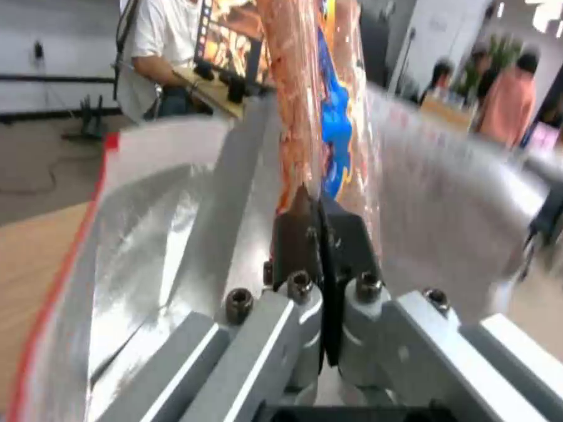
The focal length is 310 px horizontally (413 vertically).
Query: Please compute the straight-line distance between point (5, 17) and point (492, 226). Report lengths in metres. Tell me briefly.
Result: Looks like 2.94 metres.
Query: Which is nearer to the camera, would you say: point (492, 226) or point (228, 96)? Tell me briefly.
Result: It's point (492, 226).
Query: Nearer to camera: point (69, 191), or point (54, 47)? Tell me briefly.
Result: Point (69, 191) is closer.
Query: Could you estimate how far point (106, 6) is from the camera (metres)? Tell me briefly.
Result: Estimated at 2.53 metres.
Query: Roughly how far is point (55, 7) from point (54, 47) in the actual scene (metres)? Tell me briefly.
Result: About 0.22 metres, straight-line.
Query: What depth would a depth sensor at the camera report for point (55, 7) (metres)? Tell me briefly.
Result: Looks like 2.28 metres.
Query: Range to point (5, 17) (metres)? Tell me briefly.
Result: Point (5, 17) sits about 2.10 metres away.
